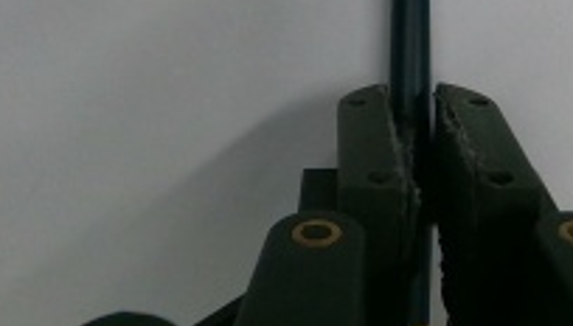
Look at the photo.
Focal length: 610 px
camera depth of pixel x=543, y=153 - 111 mm
pixel x=431, y=29 z-depth - 111 mm
pixel x=273, y=141 vs pixel x=504, y=257 nearer camera - Pixel x=504, y=257
camera depth of pixel x=175, y=262 - 117 mm
pixel x=15, y=127 camera distance - 119 mm
distance from camera to pixel x=85, y=108 - 118 mm
